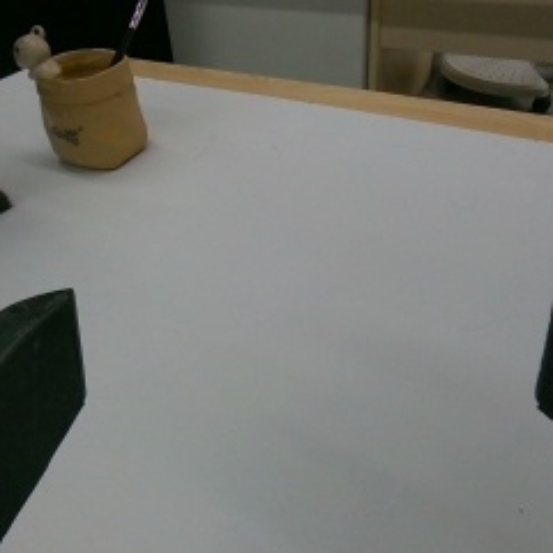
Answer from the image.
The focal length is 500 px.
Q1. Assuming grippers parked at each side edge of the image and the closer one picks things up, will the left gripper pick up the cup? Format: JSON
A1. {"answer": "yes"}

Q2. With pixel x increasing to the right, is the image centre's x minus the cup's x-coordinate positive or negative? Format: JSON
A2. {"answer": "positive"}

